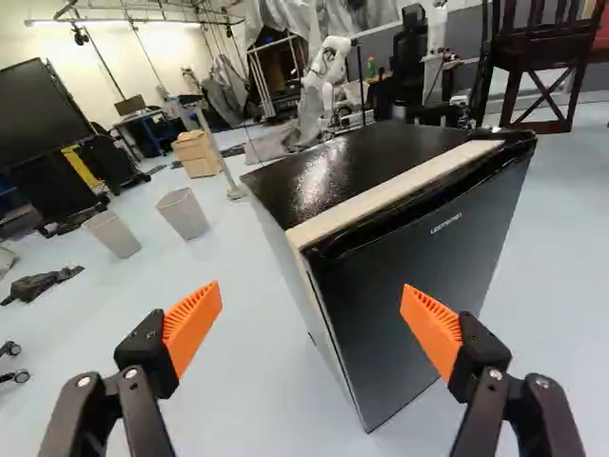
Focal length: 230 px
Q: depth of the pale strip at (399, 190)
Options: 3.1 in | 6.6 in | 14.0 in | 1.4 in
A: 14.0 in
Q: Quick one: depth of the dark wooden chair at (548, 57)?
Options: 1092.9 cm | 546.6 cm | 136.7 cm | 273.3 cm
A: 136.7 cm
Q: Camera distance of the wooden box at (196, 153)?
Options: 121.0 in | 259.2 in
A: 121.0 in
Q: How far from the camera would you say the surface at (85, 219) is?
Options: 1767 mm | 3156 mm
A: 3156 mm
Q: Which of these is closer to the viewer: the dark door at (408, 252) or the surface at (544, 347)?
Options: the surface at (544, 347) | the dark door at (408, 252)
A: the dark door at (408, 252)
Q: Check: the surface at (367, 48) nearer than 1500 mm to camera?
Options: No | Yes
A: No
